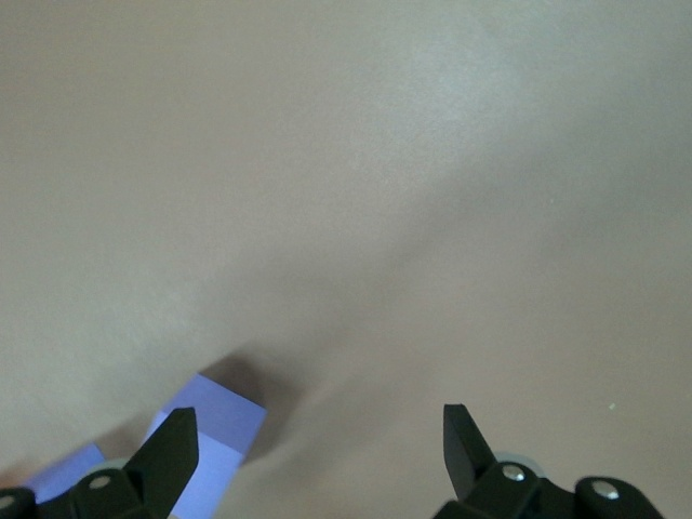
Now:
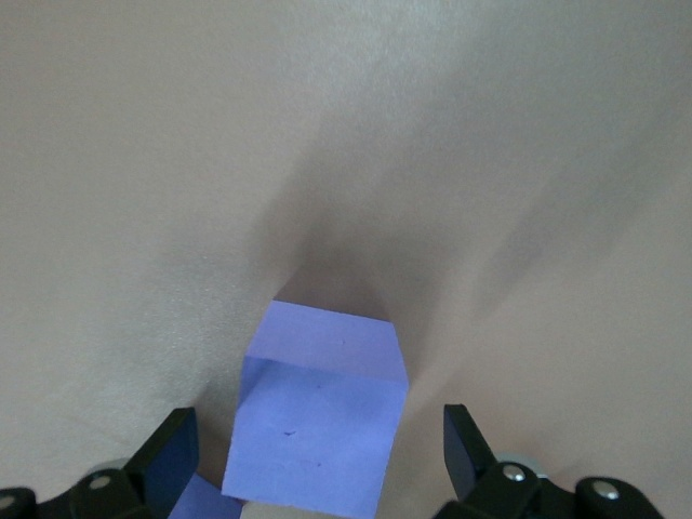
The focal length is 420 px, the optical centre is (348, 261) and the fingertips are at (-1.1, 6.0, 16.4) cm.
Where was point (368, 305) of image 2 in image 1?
[255, 394]
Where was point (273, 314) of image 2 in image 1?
[194, 383]
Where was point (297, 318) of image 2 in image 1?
[206, 392]
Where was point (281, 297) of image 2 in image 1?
[204, 374]
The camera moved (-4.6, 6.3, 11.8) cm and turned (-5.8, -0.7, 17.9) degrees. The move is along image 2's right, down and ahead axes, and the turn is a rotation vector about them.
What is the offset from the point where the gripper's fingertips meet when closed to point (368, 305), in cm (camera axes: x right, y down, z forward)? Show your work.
Same point in image 1: (255, 394)
Lens distortion: small
With the camera's turn undone = (255, 394) rotated by (5.8, 0.7, -17.9) degrees = (300, 369)
Disparity in x = 300 − 368 = -68 px
Pixels from centre = 300 − 348 = -48 px
Depth = (focal length × move right − pixels from centre × move ahead) ÷ disparity = (420 × (-4.6) − (-48) × 11.8) ÷ (-68) = (-1932 − (-566.4)) ÷ (-68) = -1365.6 ÷ (-68) = 20.1 cm
Right of the camera = (x − centre x) × depth ÷ focal length = (368 − 348) × 20.1 ÷ 420 = 1.0 cm
Down from the camera = (y − centre y) × depth ÷ focal length = (305 − 261) × 20.1 ÷ 420 = 2.1 cm
Offset = (right, down, depth) − fingertips = (1.0, 2.1, 20.1) − (-1.1, 6.0, 16.4) = (2.1, -3.9, 3.7) cm
Between the fingers? no
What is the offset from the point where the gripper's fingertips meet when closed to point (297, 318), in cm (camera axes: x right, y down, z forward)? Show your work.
Same point in image 1: (206, 392)
Lens distortion: small
With the camera's turn undone = (206, 392) rotated by (5.8, 0.7, -17.9) degrees = (255, 382)
Disparity in y = 382 − 318 = 64 px
Pixels from centre = 382 − 261 = 121 px
Depth = (focal length × move down − pixels from centre × move ahead) ÷ disparity = (420 × 6.3 − 121 × 11.8) ÷ 64 = (2646 − 1427.8) ÷ 64 = 1218.2 ÷ 64 = 19.0 cm
Right of the camera = (x − centre x) × depth ÷ focal length = (297 − 348) × 19.0 ÷ 420 = -2.3 cm
Down from the camera = (y − centre y) × depth ÷ focal length = (318 − 261) × 19.0 ÷ 420 = 2.6 cm
Offset = (right, down, depth) − fingertips = (-2.3, 2.6, 19.0) − (-1.1, 6.0, 16.4) = (-1.2, -3.4, 2.6) cm
Between the fingers? no
